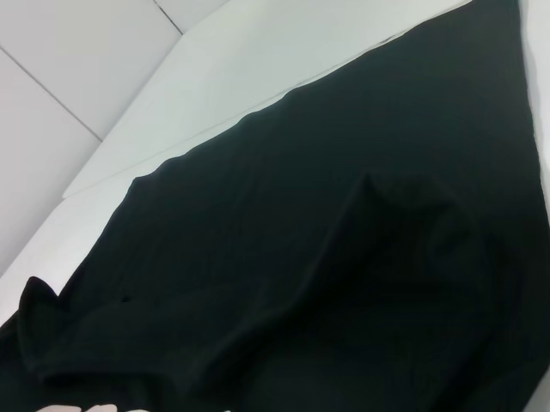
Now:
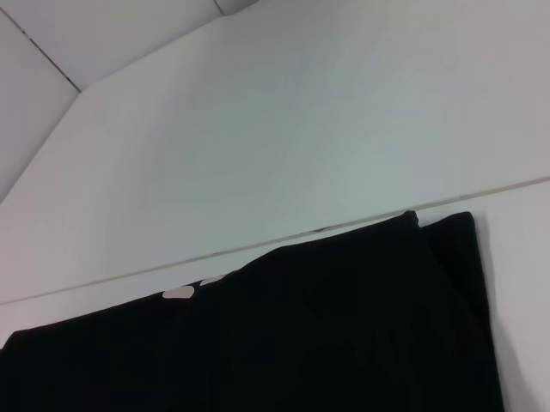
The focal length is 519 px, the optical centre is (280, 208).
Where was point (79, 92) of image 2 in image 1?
[181, 34]
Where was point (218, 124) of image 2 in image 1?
[300, 13]
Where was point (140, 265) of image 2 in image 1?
[237, 110]
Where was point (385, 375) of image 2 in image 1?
[425, 91]
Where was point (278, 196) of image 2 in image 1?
[349, 35]
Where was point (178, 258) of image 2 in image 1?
[267, 96]
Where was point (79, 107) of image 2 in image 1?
[182, 44]
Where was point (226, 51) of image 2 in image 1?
out of view
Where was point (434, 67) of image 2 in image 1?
out of view
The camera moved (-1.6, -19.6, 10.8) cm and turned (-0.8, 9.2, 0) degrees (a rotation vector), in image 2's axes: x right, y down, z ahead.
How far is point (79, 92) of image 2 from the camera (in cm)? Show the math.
Same point in image 1: (181, 34)
Lens distortion: small
With the camera's turn undone = (181, 34) rotated by (0.8, -9.2, 0) degrees = (90, 18)
Disparity in y = 18 - 92 = -74 px
Pixels from centre = 18 - 208 = -190 px
Depth = (focal length · move down - pixels from centre · move ahead) / disparity = (519 · (-19.6) - (-190) · 10.8) / (-74) = (-10172.4 - (-2052)) / (-74) = -8120.4 / (-74) = 109.7 cm
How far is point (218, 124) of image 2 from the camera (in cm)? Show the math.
Same point in image 1: (300, 13)
Lens distortion: small
With the camera's turn undone = (300, 13) rotated by (0.8, -9.2, 0) degrees = (216, 3)
Disparity in y = 3 - 124 = -121 px
Pixels from centre = 3 - 208 = -205 px
Depth = (focal length · move down - pixels from centre · move ahead) / disparity = (519 · (-19.6) - (-205) · 10.8) / (-121) = (-10172.4 - (-2214)) / (-121) = -7958.4 / (-121) = 65.8 cm
